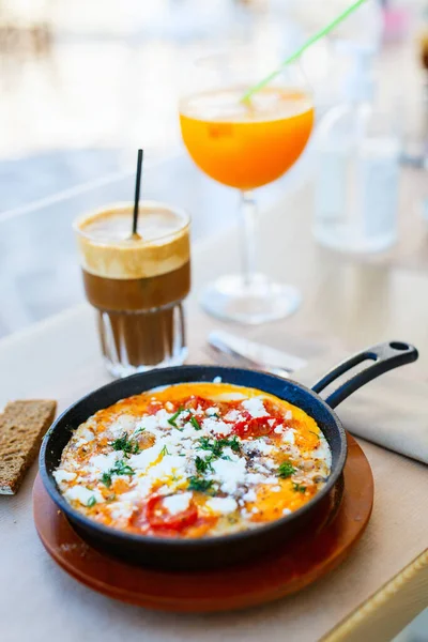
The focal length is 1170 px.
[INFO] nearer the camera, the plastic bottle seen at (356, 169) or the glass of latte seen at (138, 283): glass of latte
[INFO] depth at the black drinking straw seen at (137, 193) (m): 0.83
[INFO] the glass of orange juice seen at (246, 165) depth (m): 0.96
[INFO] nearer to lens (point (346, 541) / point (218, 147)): point (346, 541)
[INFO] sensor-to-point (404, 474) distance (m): 0.76
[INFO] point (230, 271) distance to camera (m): 1.06
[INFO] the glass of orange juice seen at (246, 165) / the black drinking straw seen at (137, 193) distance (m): 0.16
